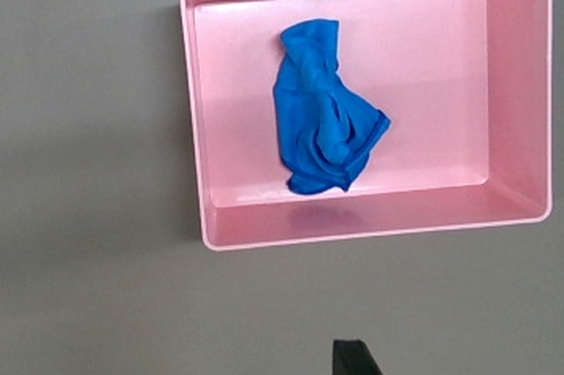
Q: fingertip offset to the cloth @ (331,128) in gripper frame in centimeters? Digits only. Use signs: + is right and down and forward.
+14.6, -1.3, +41.6

